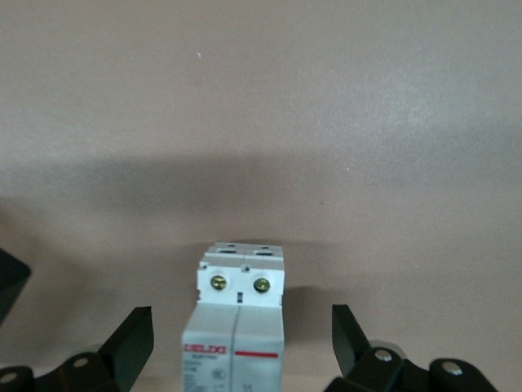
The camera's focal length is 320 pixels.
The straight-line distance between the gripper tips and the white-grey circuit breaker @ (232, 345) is 53 mm.
